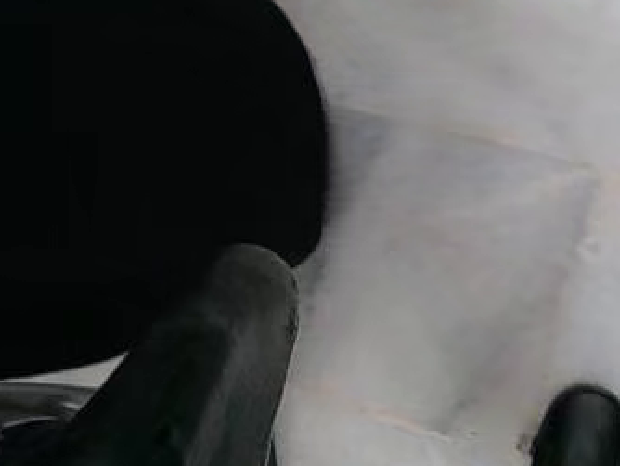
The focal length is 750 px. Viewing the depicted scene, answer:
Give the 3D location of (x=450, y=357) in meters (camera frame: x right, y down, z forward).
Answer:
(0.116, 0.103, 0.612)

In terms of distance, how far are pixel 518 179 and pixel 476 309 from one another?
11.2cm

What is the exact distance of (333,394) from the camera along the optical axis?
649 mm

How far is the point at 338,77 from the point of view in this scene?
64.6cm

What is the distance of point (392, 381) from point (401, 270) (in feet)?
0.308

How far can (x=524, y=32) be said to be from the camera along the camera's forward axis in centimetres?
59.4

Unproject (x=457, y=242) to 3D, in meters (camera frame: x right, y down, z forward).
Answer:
(0.122, 0.008, 0.611)

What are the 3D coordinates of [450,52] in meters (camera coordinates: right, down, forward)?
(0.117, -0.150, 0.614)

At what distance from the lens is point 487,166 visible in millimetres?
604

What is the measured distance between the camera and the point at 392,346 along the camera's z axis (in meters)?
0.630

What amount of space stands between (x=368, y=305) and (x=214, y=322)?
22.24 inches

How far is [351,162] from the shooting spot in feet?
2.111

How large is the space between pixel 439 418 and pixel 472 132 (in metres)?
0.238

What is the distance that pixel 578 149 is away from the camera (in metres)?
0.580

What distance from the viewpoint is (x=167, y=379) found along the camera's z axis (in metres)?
0.070

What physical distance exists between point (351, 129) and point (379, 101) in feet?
0.111

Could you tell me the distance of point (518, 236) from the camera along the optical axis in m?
0.594

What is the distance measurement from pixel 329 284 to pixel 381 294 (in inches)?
1.84
